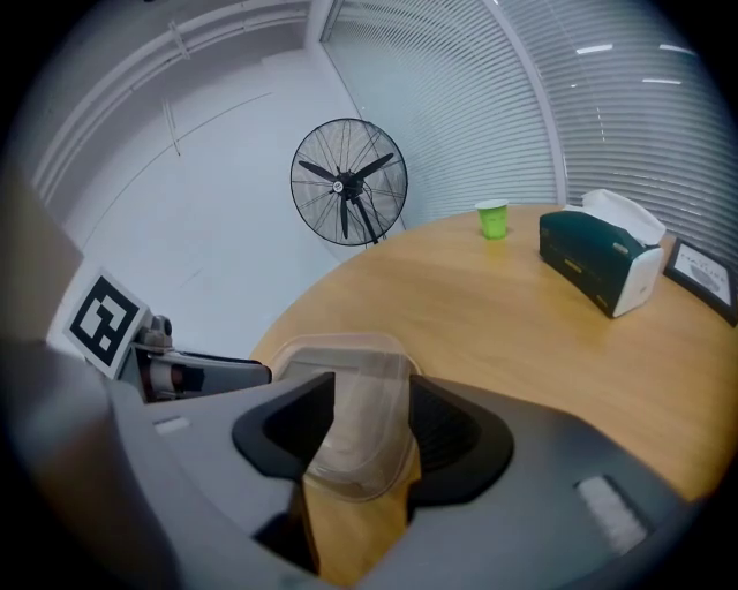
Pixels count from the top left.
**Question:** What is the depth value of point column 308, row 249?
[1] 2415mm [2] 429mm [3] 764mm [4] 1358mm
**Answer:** 4

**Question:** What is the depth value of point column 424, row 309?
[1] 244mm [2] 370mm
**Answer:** 1

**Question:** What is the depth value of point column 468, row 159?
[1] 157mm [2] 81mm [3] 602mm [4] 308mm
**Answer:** 3

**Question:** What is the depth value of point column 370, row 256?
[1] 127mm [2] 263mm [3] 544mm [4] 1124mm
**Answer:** 3

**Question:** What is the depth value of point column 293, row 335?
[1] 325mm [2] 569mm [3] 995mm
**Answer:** 1

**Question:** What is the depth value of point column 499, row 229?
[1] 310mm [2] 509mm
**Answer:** 1

